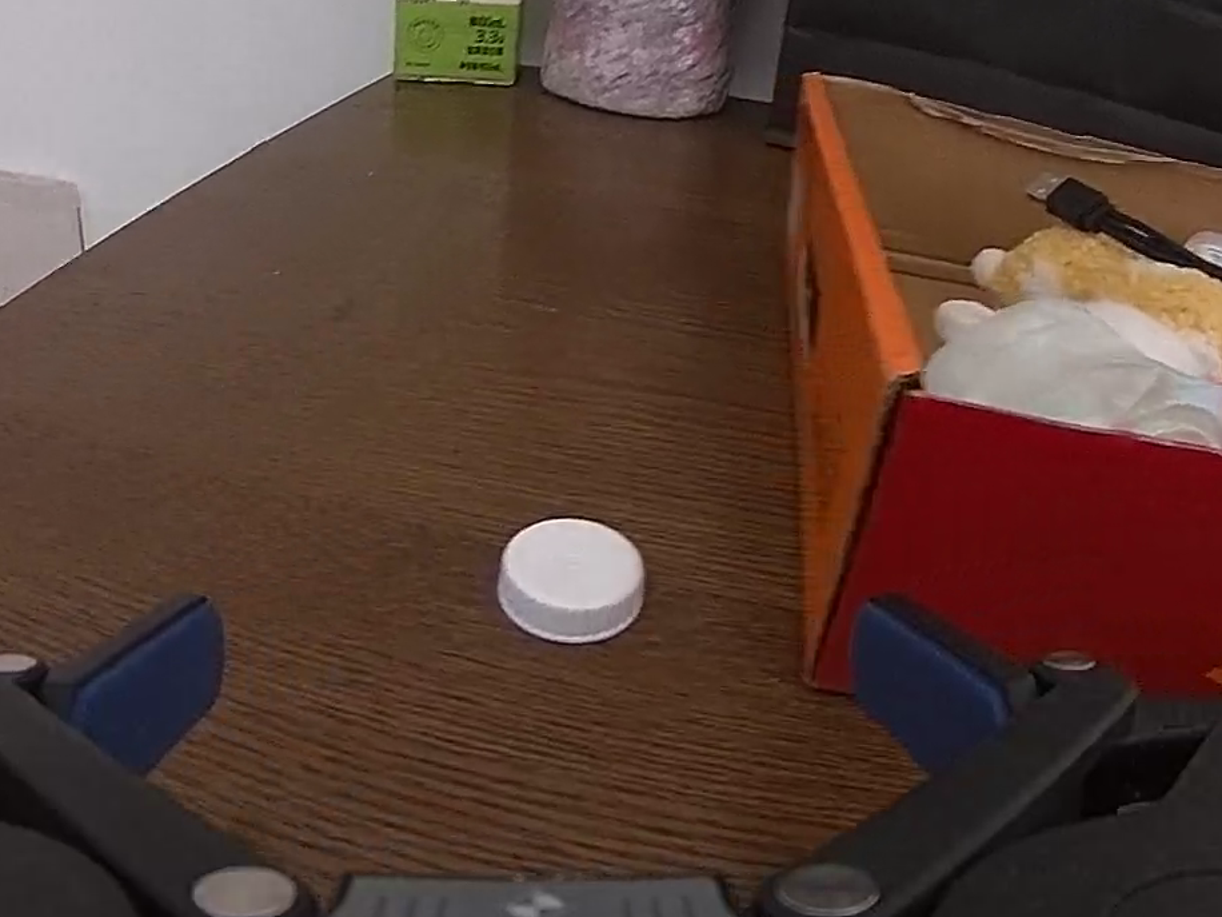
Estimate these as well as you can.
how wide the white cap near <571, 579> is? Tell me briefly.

The white cap near <571, 579>: about 3.0 centimeters.

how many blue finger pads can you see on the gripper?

There are two blue pads.

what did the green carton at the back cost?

can't tell from the photo

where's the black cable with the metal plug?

in the open cardboard box

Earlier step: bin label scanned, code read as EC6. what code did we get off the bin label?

The bin label code was EC6.

